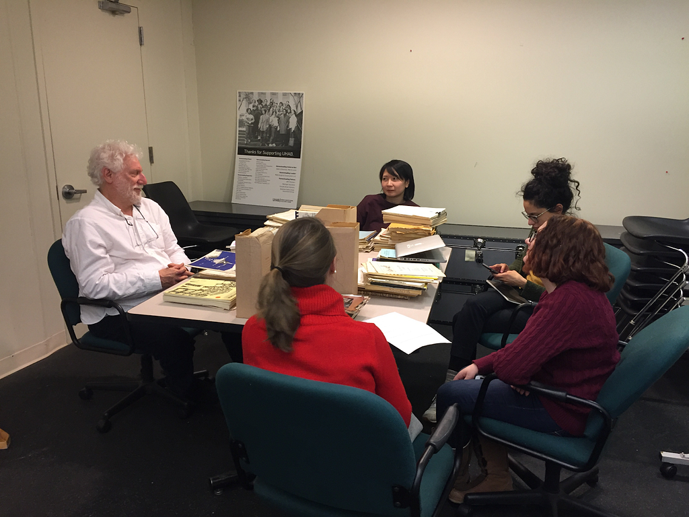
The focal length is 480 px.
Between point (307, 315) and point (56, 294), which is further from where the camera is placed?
point (56, 294)

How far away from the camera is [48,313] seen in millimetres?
3109

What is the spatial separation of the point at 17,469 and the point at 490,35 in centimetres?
386

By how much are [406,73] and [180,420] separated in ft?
9.67

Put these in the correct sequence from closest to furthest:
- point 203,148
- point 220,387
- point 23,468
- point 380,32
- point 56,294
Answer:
1. point 220,387
2. point 23,468
3. point 56,294
4. point 380,32
5. point 203,148

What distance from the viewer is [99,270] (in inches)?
85.3

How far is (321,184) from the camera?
4.20 m

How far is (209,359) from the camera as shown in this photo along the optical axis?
3049mm

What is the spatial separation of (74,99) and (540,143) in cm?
328

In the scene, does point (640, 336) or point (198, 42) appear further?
point (198, 42)

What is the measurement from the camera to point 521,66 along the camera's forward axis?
11.5 feet

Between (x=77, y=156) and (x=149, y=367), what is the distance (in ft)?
5.23

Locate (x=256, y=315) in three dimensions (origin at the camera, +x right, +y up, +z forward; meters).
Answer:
(-0.24, -0.15, 1.27)

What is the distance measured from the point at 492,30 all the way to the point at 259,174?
86.7 inches

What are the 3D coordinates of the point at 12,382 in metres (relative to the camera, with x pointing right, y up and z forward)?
(-1.92, -0.72, 2.77)

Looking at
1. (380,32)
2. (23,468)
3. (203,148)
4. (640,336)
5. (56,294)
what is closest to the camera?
(640,336)

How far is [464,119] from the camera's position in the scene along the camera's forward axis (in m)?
3.70

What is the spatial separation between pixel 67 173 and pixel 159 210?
3.08 feet

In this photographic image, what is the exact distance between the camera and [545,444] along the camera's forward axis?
1.53 metres

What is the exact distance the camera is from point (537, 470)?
6.89 ft

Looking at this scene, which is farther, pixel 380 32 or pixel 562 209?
pixel 380 32

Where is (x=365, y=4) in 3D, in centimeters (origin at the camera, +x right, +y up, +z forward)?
(17, 198, 373)

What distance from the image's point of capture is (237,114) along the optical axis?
14.0 feet
